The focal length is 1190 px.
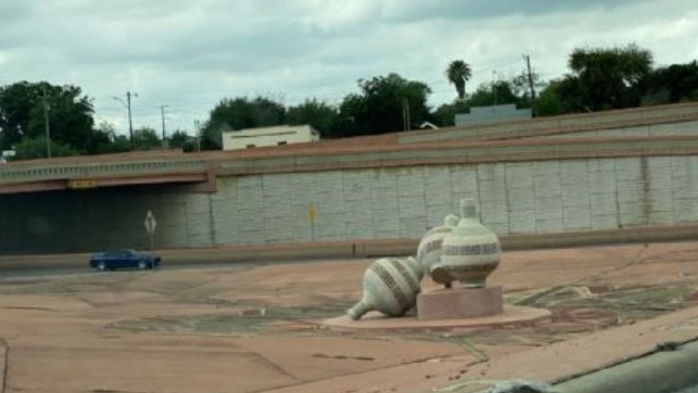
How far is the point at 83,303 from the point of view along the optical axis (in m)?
28.5

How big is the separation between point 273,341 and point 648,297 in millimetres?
7565

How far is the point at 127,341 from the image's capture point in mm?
16711

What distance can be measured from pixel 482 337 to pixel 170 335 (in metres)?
4.90

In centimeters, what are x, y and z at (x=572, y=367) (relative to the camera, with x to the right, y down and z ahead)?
(205, 158, 1091)

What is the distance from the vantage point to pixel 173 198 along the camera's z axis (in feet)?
253

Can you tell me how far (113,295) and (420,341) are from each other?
18.1m

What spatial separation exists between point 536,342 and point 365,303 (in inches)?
189

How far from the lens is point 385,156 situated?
72068 mm

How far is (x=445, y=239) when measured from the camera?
17938mm

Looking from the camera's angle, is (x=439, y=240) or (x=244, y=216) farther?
(x=244, y=216)

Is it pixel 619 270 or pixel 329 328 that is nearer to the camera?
pixel 329 328

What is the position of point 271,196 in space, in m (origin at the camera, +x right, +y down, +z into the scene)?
(-4.84, 0.03, 74.17)

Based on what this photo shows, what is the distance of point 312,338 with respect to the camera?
1674 centimetres

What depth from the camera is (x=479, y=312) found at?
1796cm

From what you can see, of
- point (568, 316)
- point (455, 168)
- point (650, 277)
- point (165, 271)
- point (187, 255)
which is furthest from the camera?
point (455, 168)

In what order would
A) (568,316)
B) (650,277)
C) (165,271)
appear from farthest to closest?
(165,271), (650,277), (568,316)

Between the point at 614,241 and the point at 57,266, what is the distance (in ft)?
105

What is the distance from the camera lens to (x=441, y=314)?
17988 mm

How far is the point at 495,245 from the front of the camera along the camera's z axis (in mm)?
17860

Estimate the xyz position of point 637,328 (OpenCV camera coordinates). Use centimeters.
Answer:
(347, 159, 1428)

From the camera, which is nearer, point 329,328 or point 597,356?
point 597,356

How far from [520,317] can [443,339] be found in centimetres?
234
